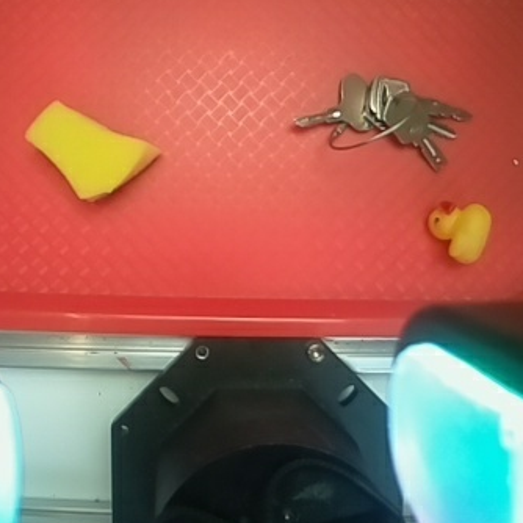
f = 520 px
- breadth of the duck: 2.9 centimetres.
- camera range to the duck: 26.6 centimetres.
